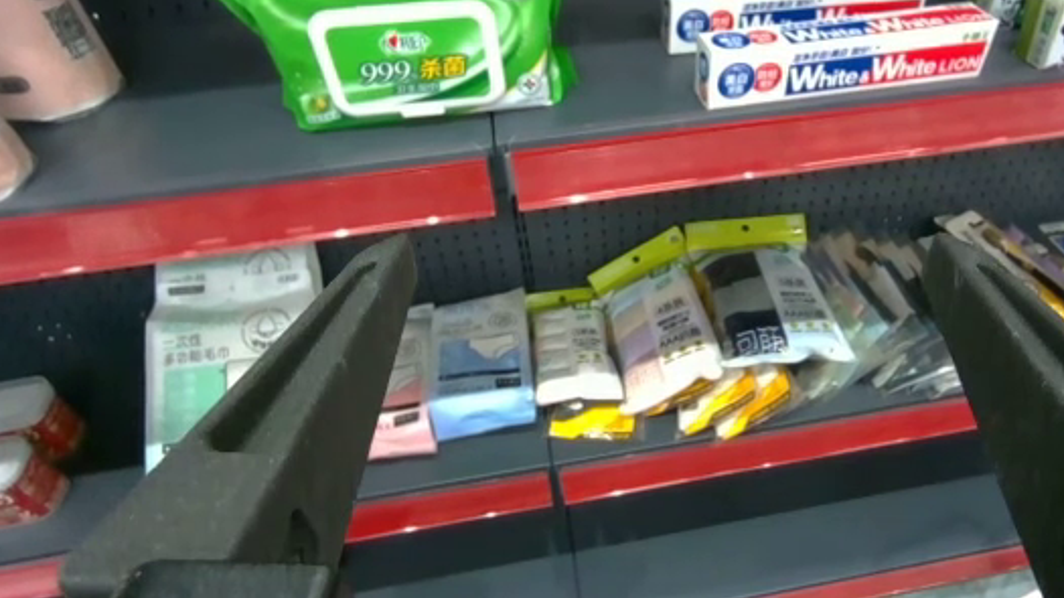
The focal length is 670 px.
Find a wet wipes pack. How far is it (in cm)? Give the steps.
Location: (406, 29)
Opposite edges: (264, 44), (553, 19)
Apparent span = sqrt((553 - 264)^2 + (44 - 19)^2) = 290 px
Real span ≈ 18.2 cm
Depth = focal length * real span / apparent span = 670 * 18.2 / 290 = 42.0 cm
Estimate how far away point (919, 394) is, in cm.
73.9
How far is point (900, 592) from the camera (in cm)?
99.5
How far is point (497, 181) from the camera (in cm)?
45.4
